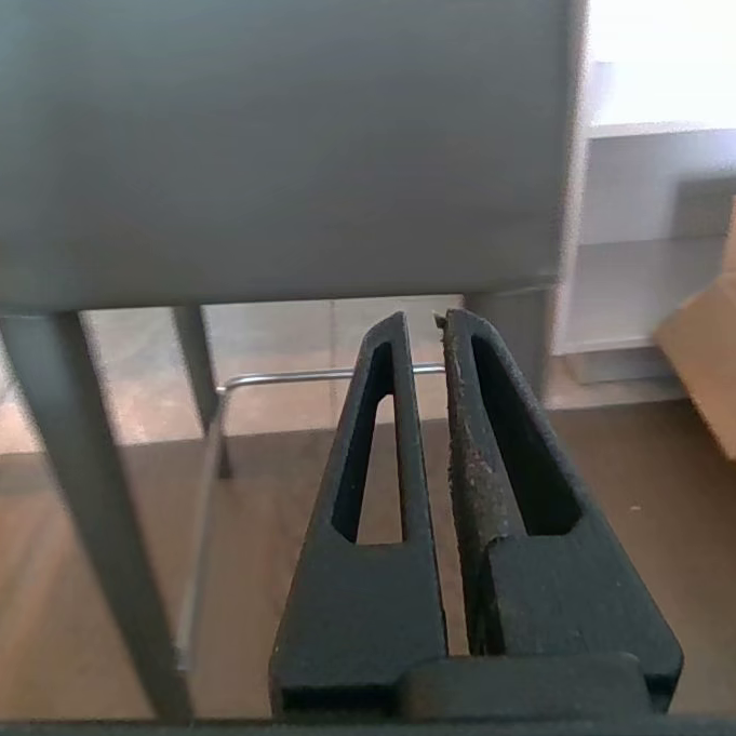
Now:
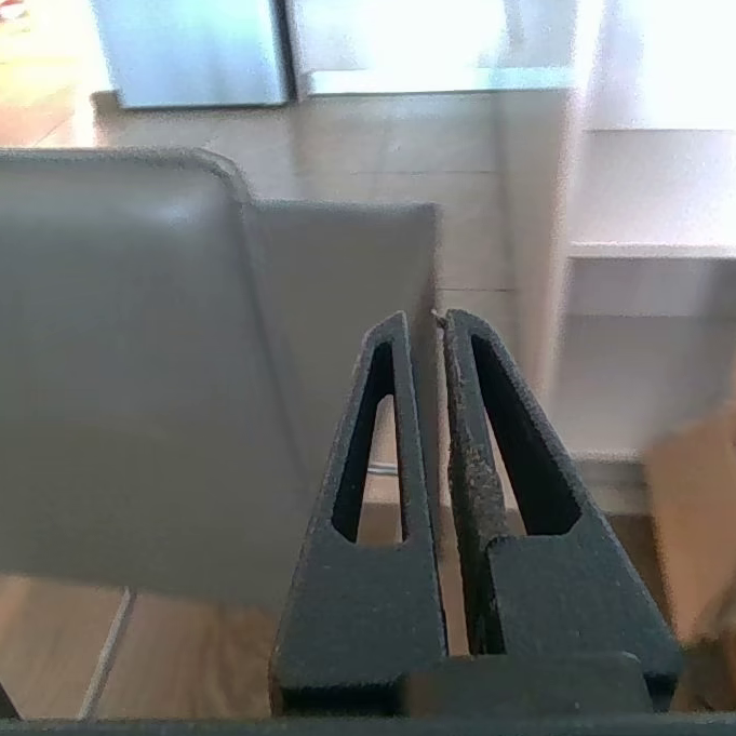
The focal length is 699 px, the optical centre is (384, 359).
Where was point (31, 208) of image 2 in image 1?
out of view
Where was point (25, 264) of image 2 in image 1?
out of view
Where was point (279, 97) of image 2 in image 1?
hidden
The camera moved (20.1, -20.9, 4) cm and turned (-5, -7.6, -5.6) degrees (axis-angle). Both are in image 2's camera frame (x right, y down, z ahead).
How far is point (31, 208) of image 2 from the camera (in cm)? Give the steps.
In image 1: out of view, so can't triangulate
Depth ≈ 19.8 cm
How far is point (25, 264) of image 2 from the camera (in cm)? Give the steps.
In image 1: out of view, so can't triangulate
Depth ≈ 21.1 cm
